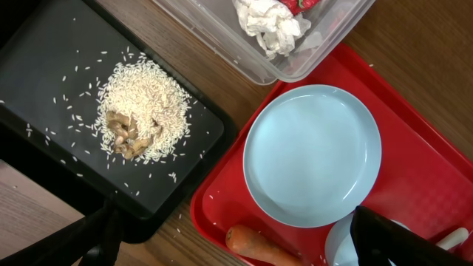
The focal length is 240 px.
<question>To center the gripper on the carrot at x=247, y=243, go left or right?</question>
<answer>I'd say right.</answer>
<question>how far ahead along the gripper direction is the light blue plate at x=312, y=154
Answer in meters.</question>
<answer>0.208 m along the approach axis.</answer>
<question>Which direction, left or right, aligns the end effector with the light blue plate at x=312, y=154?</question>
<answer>Right, as far as I can tell.</answer>
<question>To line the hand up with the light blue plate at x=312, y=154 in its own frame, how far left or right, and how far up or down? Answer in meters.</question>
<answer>Shift 0.103 m right and 0.095 m down.</answer>
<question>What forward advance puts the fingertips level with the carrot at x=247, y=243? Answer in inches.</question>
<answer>5.3 in along the approach axis.</answer>
